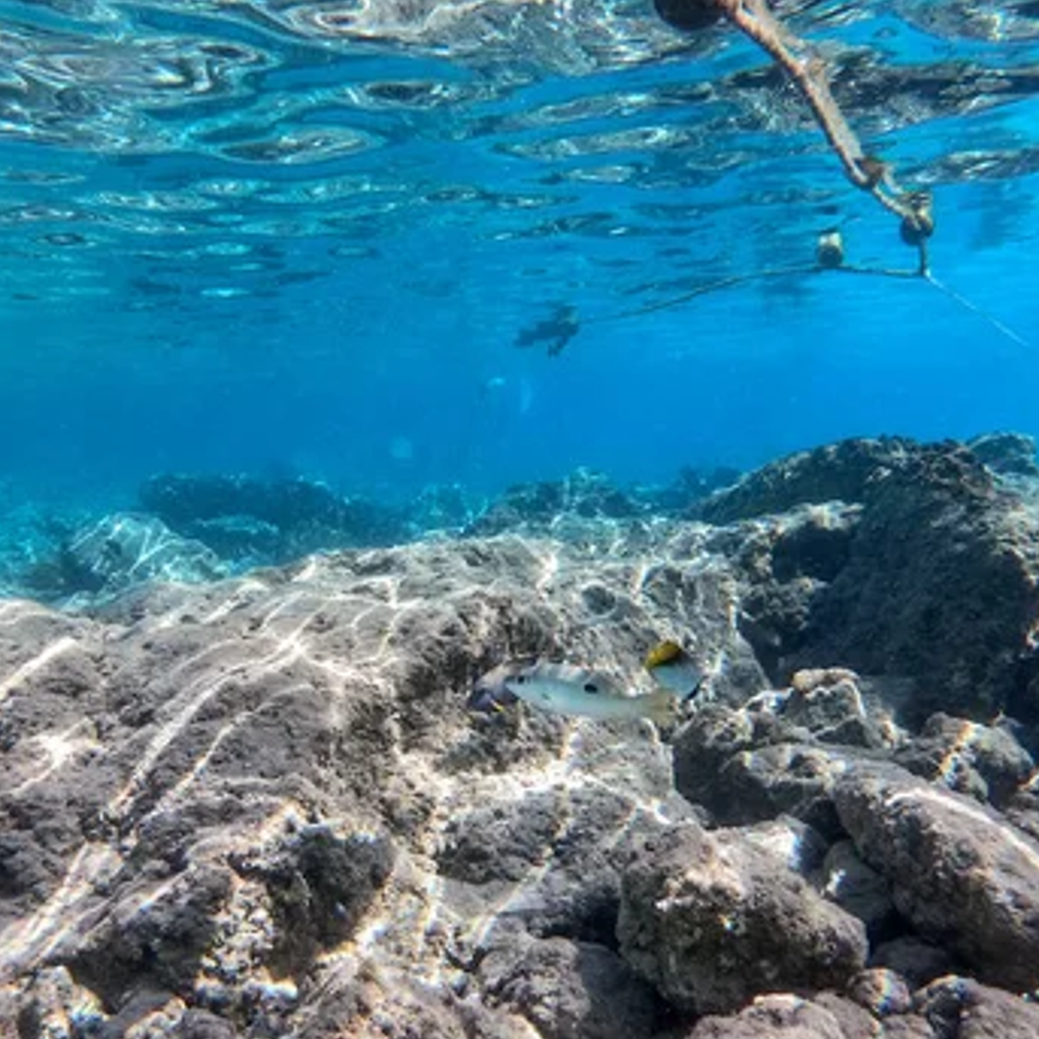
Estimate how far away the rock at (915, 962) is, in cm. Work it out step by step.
Opposite edges: (882, 942), (940, 977)
Real size: about 27.2 cm
Size in the image = sqrt((940 - 882)^2 + (977 - 942)^2) = 68 px
Focal length: about 850 px
Distance = focal length * real size / size in the image = 850 * 27.2 / 68 = 340.0 cm
